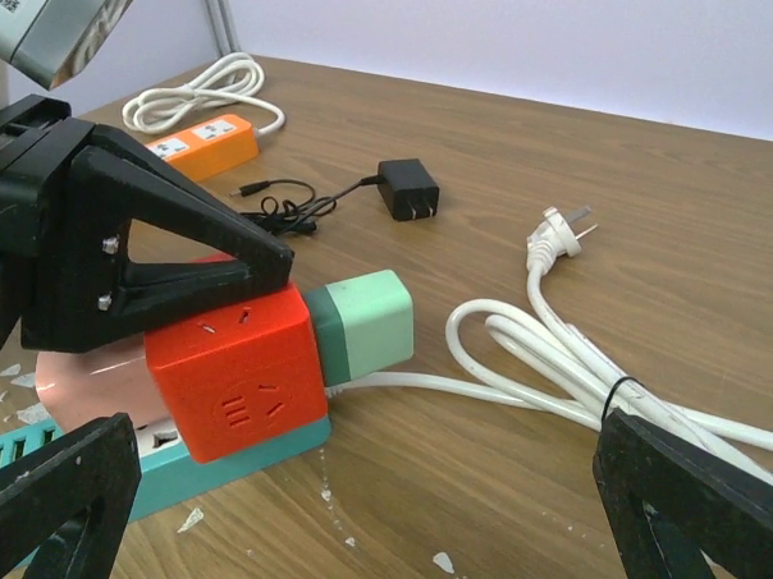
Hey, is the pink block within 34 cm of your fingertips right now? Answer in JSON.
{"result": true}
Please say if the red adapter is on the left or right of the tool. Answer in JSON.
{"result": "left"}
